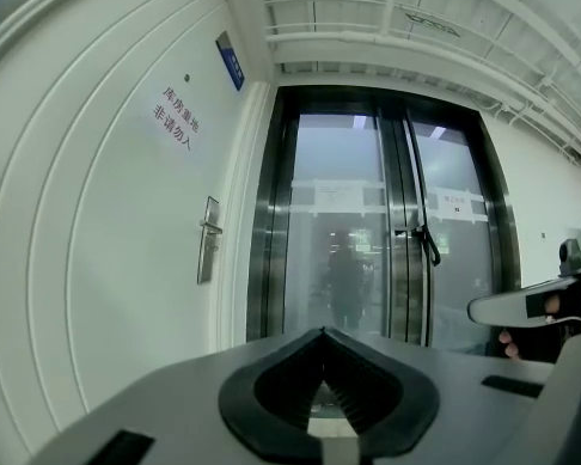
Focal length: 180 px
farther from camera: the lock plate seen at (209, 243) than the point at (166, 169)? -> yes
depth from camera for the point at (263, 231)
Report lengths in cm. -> 108.6 centimeters
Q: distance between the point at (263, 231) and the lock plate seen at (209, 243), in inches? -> 16.5 inches
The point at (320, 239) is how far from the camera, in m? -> 1.101 meters
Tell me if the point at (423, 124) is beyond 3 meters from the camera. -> no
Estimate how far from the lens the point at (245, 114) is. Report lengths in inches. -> 35.6 inches
